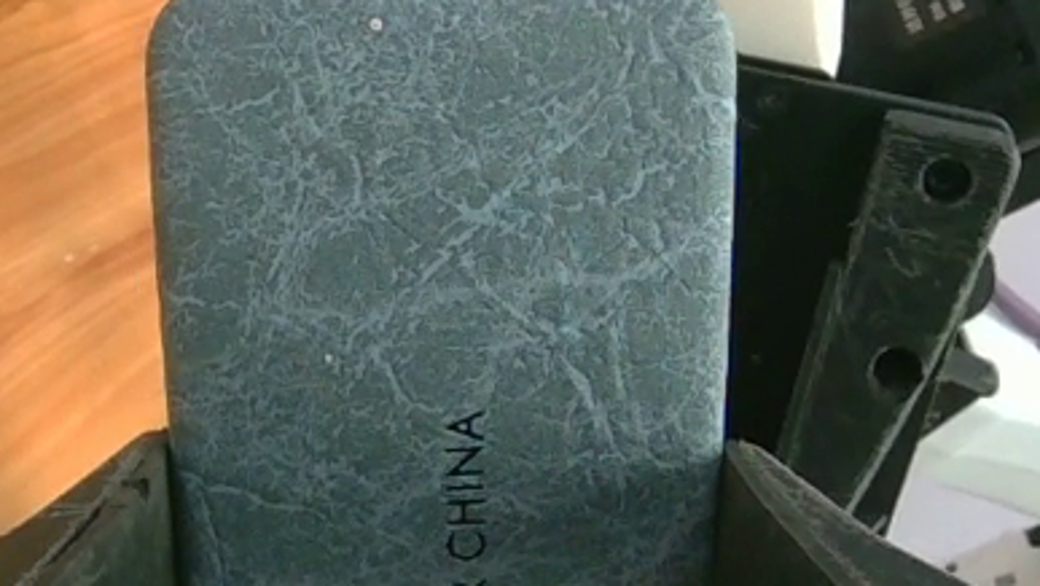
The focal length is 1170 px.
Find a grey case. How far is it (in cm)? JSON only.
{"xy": [444, 138], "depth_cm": 12.5}
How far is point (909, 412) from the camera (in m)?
0.202
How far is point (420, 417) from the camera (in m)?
0.128
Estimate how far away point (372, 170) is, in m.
0.125
